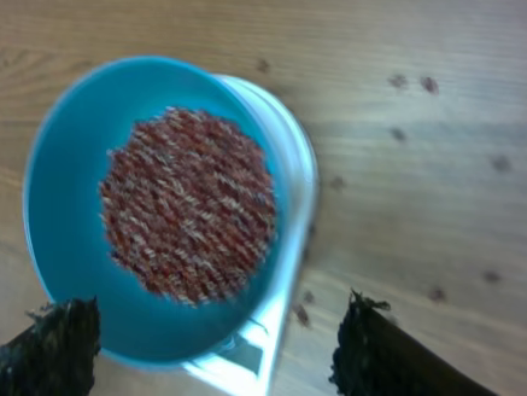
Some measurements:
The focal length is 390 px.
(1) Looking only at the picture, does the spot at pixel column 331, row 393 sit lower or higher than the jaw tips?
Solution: lower
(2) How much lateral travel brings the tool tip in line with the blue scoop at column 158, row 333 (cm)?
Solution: left: 4.0 cm
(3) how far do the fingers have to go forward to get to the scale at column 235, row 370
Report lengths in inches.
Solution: roughly 5.0 in
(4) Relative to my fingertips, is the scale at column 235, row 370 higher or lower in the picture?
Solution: lower
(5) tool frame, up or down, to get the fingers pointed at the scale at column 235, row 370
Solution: down
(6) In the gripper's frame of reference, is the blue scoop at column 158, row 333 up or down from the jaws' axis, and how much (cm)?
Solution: down: 11.3 cm
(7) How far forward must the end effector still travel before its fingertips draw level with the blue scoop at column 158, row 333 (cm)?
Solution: roughly 10.3 cm
